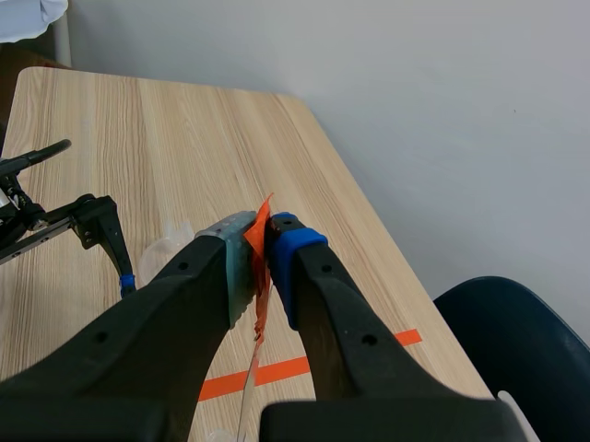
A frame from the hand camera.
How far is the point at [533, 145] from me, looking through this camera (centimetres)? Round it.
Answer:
Depth: 85 centimetres.
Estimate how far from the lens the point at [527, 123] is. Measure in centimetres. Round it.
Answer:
Looks like 82 centimetres.
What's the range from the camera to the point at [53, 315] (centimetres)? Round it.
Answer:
Approximately 39 centimetres.
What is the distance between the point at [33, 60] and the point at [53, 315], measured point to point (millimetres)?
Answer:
Somewhere around 885 millimetres.
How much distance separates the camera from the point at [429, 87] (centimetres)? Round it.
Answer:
Looks like 83 centimetres.
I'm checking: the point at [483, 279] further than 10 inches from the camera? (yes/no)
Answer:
Yes.
